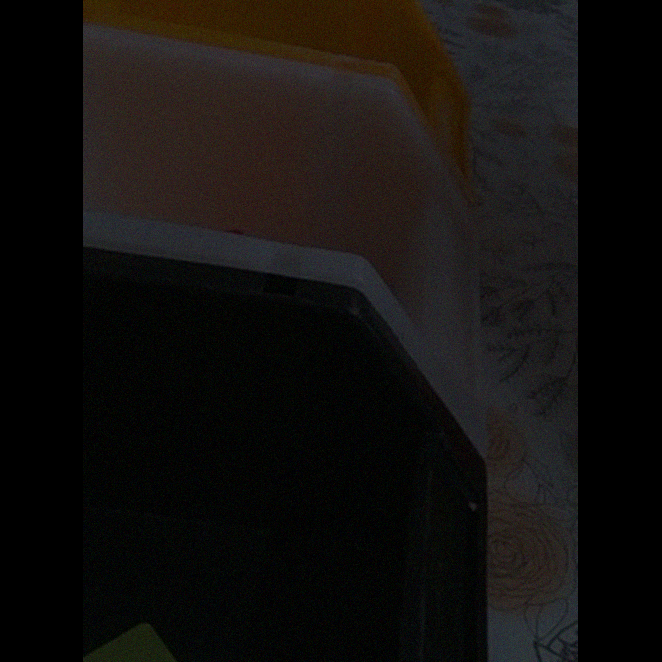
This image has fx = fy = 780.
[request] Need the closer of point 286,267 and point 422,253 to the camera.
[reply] point 286,267
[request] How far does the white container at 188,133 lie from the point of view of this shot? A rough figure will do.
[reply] about 28 cm
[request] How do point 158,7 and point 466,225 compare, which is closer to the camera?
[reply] point 466,225
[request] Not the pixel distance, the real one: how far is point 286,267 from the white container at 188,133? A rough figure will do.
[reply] about 12 cm
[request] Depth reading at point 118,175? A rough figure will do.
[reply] about 29 cm
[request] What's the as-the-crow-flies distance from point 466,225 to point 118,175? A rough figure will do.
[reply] about 13 cm
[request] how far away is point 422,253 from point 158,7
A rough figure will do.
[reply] about 20 cm
